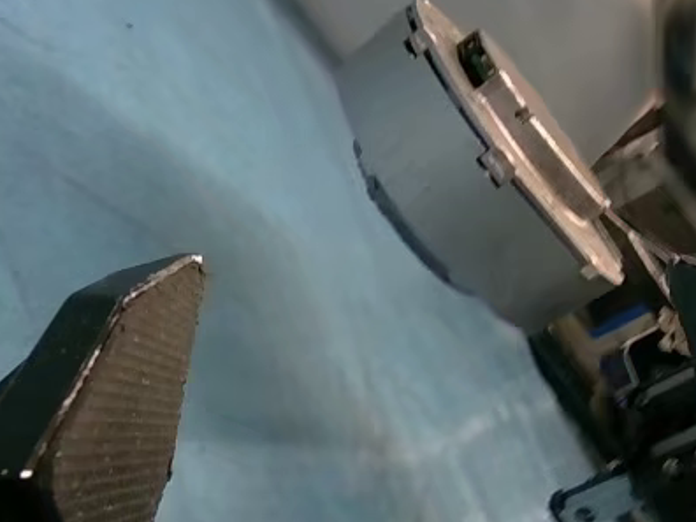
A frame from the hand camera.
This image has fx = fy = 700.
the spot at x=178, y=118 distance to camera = 9.5in.
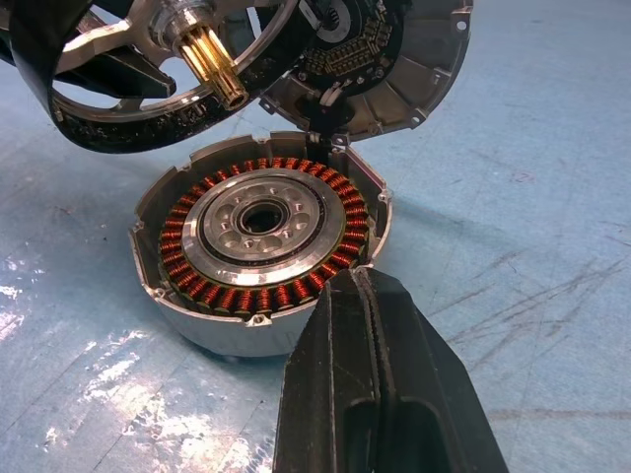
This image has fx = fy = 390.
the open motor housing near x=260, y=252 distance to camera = 5.4in.
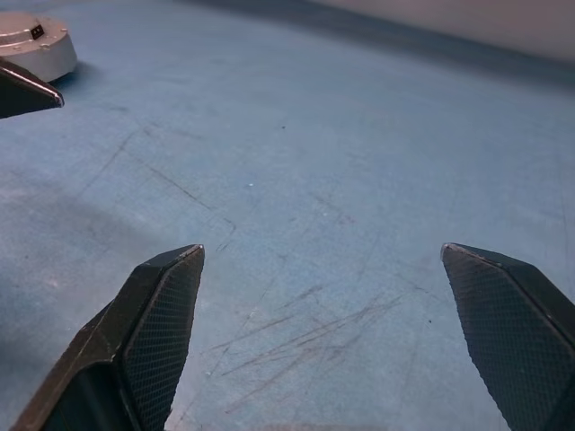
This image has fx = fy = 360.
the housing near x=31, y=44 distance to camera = 11.3in.
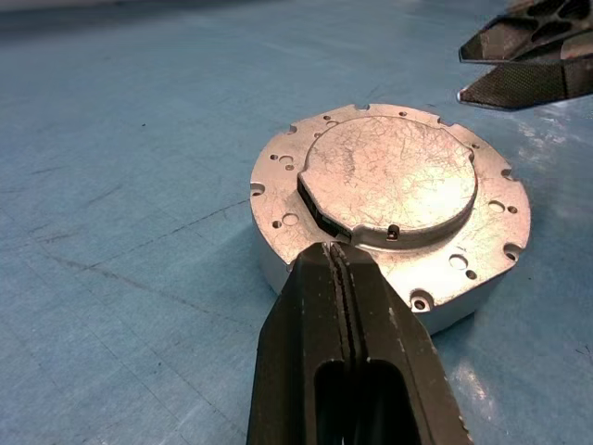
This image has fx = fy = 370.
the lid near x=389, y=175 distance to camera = 4.9in.
